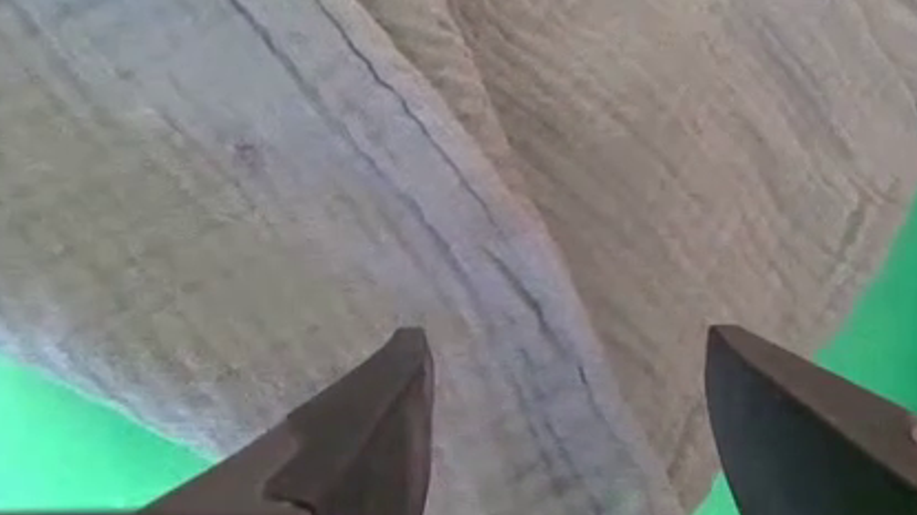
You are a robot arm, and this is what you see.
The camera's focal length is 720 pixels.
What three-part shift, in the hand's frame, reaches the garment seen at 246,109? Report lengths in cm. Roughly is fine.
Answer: left 6 cm, up 4 cm, forward 3 cm
